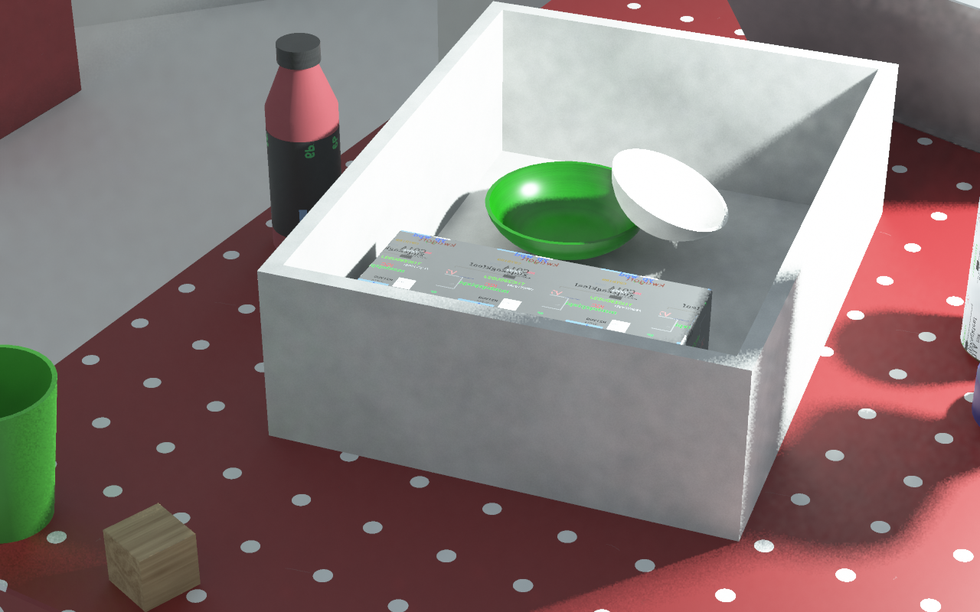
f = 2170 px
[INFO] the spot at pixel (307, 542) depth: 1.26 m
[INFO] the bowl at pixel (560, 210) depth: 1.56 m
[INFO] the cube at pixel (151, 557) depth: 1.19 m
